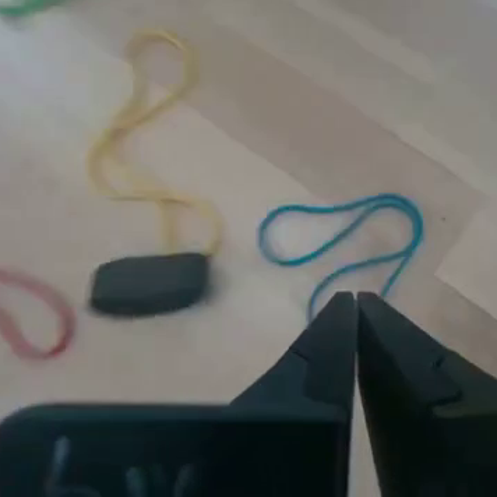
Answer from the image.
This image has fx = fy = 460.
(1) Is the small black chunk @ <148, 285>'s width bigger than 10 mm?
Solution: yes
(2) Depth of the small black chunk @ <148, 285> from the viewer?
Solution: Somewhere near 19.6 cm.
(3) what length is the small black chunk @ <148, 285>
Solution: Roughly 5.1 cm at its longest.
